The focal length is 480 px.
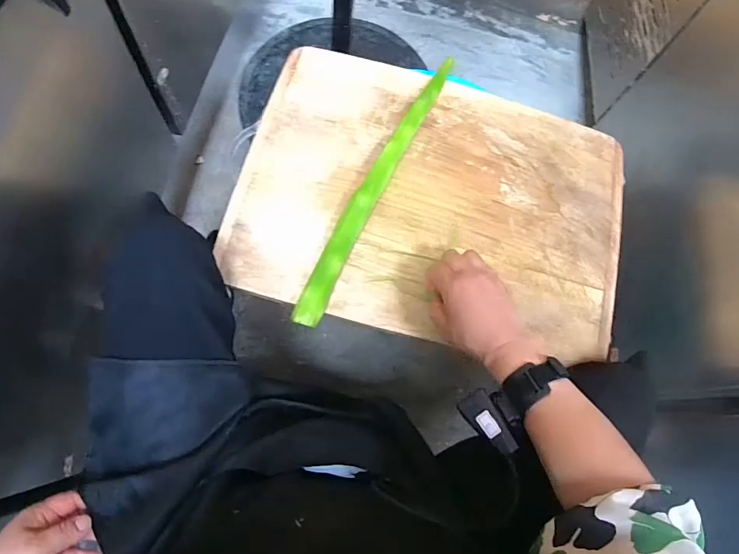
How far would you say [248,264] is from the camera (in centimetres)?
52.7

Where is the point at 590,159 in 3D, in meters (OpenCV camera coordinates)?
(0.307, -0.160, 0.603)

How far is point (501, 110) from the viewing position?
1.978 ft

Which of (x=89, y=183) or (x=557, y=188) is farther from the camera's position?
(x=557, y=188)

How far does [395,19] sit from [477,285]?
34.11 inches

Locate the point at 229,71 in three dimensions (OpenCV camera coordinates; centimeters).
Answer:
(-31.6, -44.8, 95.6)

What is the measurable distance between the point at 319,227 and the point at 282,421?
219 millimetres

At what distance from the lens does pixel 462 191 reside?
567 mm

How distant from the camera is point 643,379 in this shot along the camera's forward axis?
1.467ft

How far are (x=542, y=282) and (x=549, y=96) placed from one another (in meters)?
0.80

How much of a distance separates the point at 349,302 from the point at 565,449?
27.6cm

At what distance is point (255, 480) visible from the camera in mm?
387

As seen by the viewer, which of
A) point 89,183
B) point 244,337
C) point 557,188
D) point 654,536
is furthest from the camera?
point 244,337

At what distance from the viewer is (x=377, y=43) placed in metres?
1.02

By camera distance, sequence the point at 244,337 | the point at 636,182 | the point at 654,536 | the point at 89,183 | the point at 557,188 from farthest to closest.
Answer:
the point at 244,337 → the point at 636,182 → the point at 557,188 → the point at 89,183 → the point at 654,536

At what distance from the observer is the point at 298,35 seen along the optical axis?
0.97m

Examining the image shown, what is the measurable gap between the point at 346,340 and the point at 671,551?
679mm

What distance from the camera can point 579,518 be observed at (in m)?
0.30

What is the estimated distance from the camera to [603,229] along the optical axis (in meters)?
0.58

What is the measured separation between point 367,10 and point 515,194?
2.474 ft

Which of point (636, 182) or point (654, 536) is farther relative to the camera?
point (636, 182)

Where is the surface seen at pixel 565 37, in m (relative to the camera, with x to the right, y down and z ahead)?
(0.528, -0.640, 1.096)
